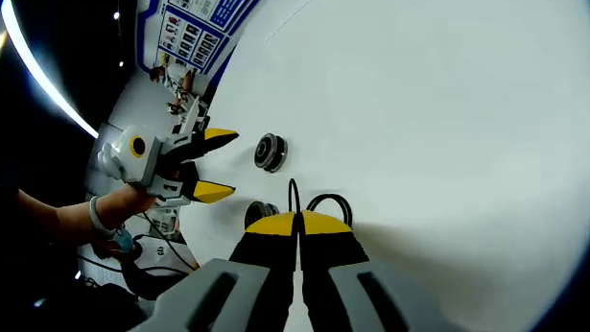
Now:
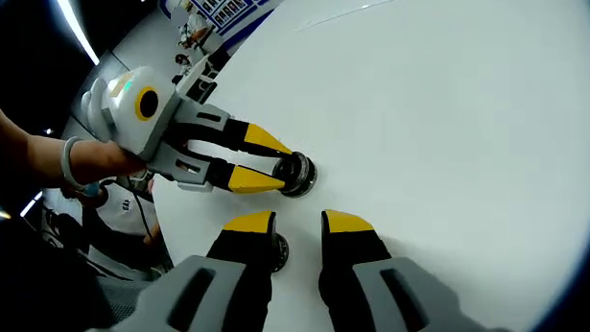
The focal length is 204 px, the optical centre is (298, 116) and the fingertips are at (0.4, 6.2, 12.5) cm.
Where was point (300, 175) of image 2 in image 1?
[271, 150]
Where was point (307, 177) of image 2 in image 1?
[277, 150]
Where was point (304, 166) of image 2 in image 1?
[273, 142]
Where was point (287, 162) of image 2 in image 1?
[261, 143]
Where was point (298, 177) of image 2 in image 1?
[270, 152]
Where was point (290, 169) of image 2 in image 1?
[263, 148]
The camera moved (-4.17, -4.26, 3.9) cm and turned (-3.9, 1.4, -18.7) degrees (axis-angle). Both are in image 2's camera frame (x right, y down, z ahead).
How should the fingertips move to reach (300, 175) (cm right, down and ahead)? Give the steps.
In image 1: (271, 150)
Lens distortion: small
With the camera's turn undone = (271, 150) rotated by (3.9, -1.4, 18.7) degrees = (259, 125)
Parallax in y = 125 - 175 = -50 px
Pixels from centre = 125 - 116 = 9 px
Depth = (focal length * move down - pixels from centre * move ahead) / parallax = (204 * (-4.26) - 9 * 3.9) / (-50) = (-869.04 - 35.1) / (-50) = -904.14 / (-50) = 18.1 cm
Right of the camera ~ 0.2 cm
Down from the camera ~ 5.4 cm
From the fingertips = (right, down, depth) - fingertips = (0.2, 5.4, 18.1) - (0.4, 6.2, 12.5) = (-0.2, -0.8, 5.6) cm
If I closed now, would that point be between the fingertips? no
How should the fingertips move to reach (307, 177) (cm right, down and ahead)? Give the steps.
In image 1: (277, 150)
Lens distortion: small
With the camera's turn undone = (277, 150) rotated by (3.9, -1.4, 18.7) degrees = (265, 127)
Parallax in y = 127 - 177 = -50 px
Pixels from centre = 127 - 116 = 11 px
Depth = (focal length * move down - pixels from centre * move ahead) / parallax = (204 * (-4.26) - 11 * 3.9) / (-50) = (-869.04 - 42.9) / (-50) = -911.94 / (-50) = 18.2 cm
Right of the camera ~ 0.8 cm
Down from the camera ~ 5.7 cm
From the fingertips = (right, down, depth) - fingertips = (0.8, 5.7, 18.2) - (0.4, 6.2, 12.5) = (0.4, -0.5, 5.7) cm
If I closed now, would that point be between the fingertips? no
